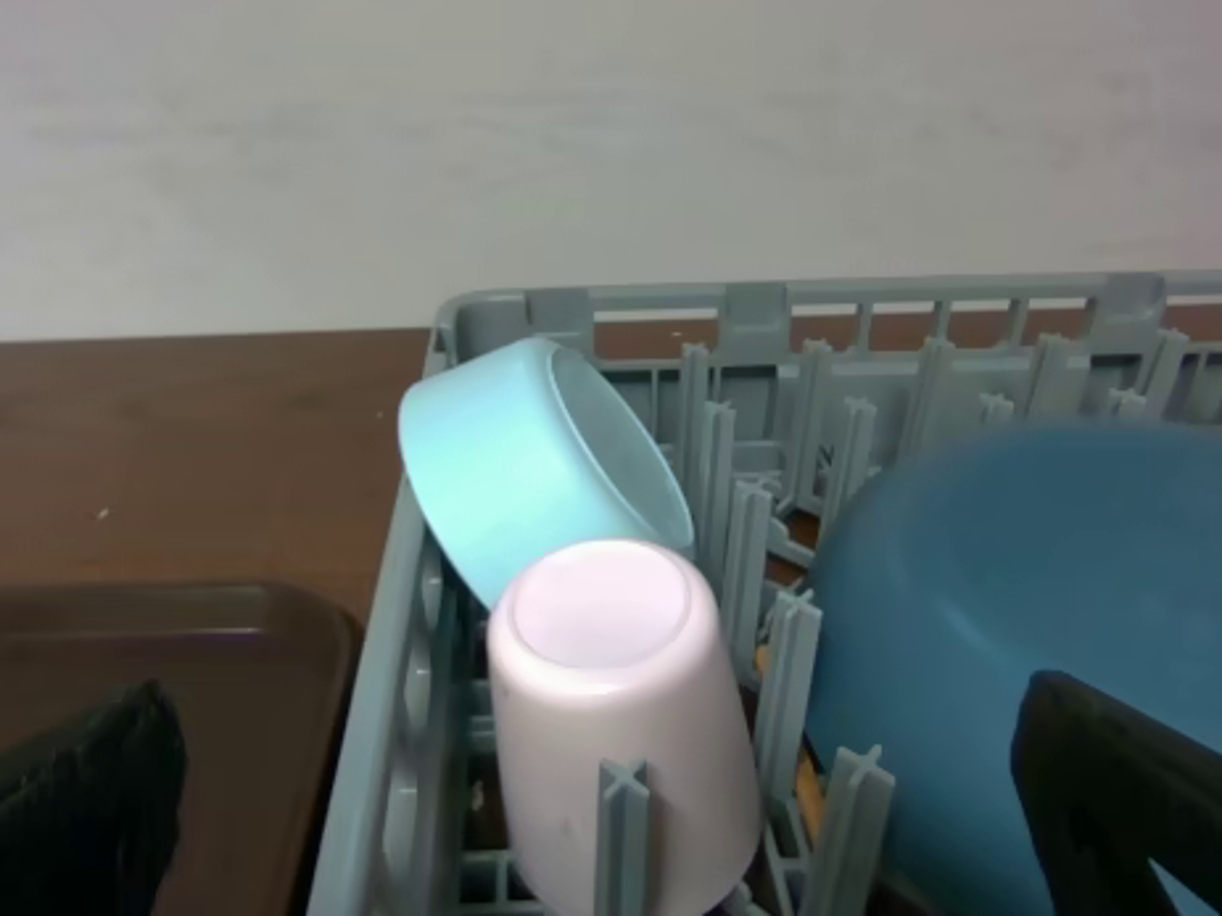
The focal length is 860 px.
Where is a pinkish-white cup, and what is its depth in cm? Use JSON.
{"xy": [613, 674], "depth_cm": 19.3}
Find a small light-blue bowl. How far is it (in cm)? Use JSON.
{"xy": [537, 465], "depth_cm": 25.1}
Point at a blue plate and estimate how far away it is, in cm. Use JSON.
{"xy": [1175, 563], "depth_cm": 22.2}
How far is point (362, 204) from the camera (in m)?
0.567
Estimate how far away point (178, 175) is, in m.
0.551
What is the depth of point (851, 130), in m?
0.562
